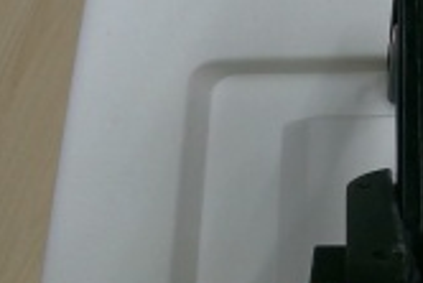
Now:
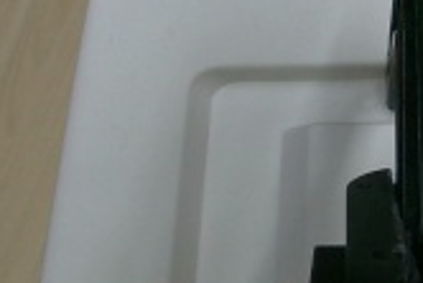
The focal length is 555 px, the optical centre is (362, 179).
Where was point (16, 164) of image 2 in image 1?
[70, 18]
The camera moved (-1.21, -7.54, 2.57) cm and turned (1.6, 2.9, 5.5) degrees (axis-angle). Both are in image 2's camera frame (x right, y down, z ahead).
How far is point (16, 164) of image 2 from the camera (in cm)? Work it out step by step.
Same point in image 1: (70, 18)
Lens distortion: small
Corrected for the turn = (70, 18) rotated by (-1.6, -2.9, -5.5) degrees = (22, 61)
Disparity in y = 61 - 164 = -103 px
Pixels from centre = 61 - 179 = -118 px
Depth = (focal length · move down - pixels from centre · move ahead) / disparity = (555 · (-7.54) - (-118) · 2.57) / (-103) = (-4184.7 - (-303.26)) / (-103) = -3881.44 / (-103) = 37.7 cm
